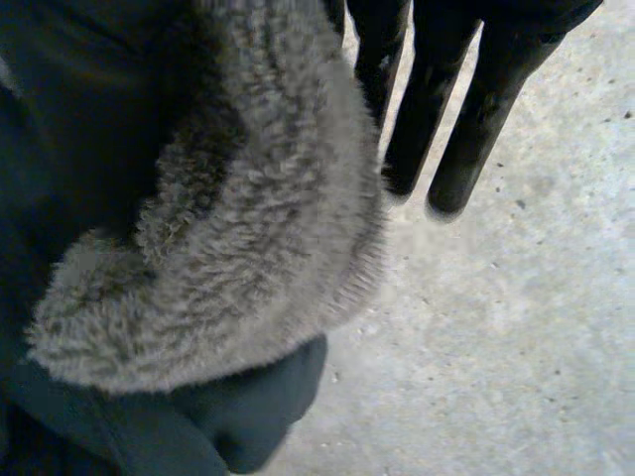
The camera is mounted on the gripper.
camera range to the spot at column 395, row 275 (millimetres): 522
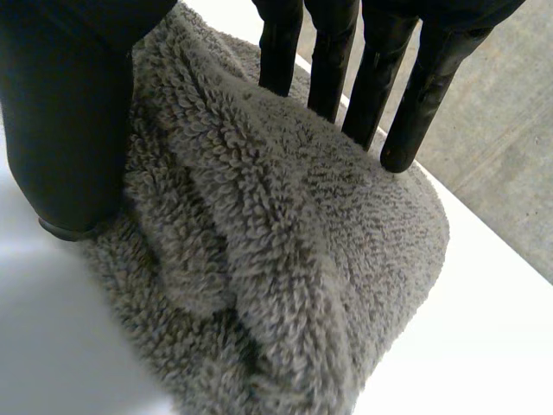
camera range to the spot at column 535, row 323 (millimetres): 309
